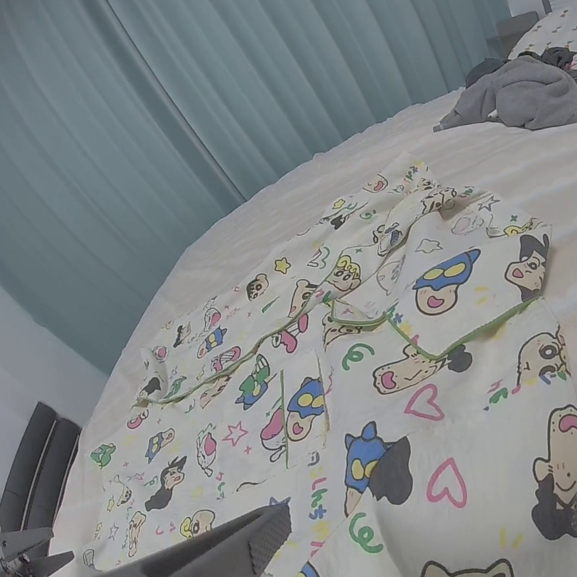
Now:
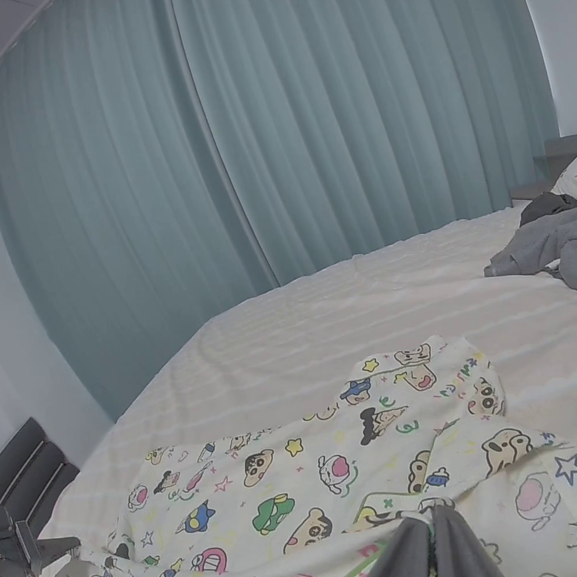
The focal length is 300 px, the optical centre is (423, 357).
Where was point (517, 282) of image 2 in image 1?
[462, 130]
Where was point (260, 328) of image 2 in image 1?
[238, 230]
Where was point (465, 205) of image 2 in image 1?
[420, 92]
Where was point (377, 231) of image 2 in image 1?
[334, 130]
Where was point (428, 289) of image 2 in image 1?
[385, 153]
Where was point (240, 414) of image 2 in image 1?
[233, 281]
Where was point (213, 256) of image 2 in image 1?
[177, 189]
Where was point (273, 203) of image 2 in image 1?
[226, 123]
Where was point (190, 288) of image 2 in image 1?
[161, 227]
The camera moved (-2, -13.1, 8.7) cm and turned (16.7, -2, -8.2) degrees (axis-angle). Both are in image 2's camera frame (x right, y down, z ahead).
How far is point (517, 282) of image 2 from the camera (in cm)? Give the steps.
Match in image 1: (462, 130)
Lens distortion: too large to triangulate
Depth ≈ 50.6 cm
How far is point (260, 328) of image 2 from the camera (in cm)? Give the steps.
Match in image 1: (238, 230)
Lens distortion: too large to triangulate
Depth ≈ 78.4 cm
